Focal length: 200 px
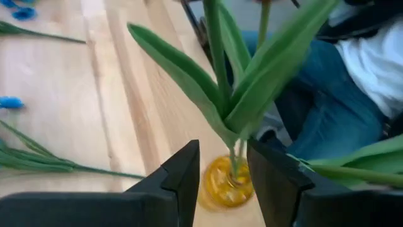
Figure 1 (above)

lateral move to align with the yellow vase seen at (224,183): 15 mm to the right
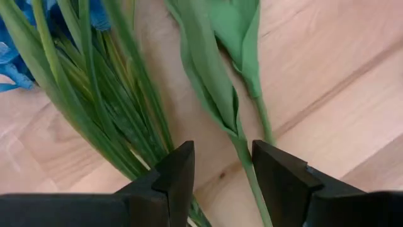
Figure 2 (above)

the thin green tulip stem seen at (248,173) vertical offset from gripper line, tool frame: 18 mm down
